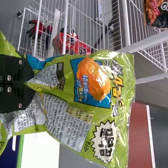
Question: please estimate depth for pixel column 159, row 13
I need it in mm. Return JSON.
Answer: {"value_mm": 489}

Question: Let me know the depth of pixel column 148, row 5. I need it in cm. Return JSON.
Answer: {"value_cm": 50.5}

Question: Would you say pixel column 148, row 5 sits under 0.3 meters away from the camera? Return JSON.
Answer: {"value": false}

